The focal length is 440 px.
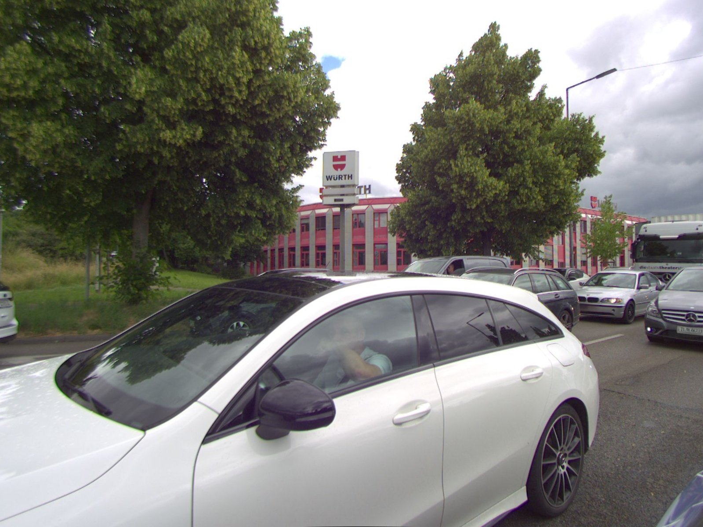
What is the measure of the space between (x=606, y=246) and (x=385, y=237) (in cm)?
1807

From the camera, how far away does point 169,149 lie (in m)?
9.11

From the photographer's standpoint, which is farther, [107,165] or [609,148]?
[609,148]

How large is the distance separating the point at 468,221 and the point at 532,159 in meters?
3.45

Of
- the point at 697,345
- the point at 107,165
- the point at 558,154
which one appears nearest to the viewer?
the point at 697,345

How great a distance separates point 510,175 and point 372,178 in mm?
26015

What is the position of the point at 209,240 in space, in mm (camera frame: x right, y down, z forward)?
(-4089, -640, 12700)

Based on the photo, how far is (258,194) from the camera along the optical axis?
12.1 meters

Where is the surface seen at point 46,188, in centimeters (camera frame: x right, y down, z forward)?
(-781, -187, 1135)

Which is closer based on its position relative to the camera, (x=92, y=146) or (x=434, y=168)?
(x=92, y=146)

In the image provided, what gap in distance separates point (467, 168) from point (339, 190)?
1217 centimetres

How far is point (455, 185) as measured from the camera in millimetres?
16328

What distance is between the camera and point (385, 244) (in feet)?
140

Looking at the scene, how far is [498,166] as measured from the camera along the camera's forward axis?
18179 millimetres

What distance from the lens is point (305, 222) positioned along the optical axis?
44347mm

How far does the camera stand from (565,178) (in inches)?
699

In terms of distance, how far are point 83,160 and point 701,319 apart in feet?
41.7

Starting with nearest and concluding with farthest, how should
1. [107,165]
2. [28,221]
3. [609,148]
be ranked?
[107,165], [28,221], [609,148]

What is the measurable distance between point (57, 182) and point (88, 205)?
89cm

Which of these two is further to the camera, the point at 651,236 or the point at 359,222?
the point at 359,222

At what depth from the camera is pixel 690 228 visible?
1593cm

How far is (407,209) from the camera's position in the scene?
1933 centimetres

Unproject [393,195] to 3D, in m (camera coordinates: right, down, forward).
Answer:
(3.94, -6.06, 40.12)
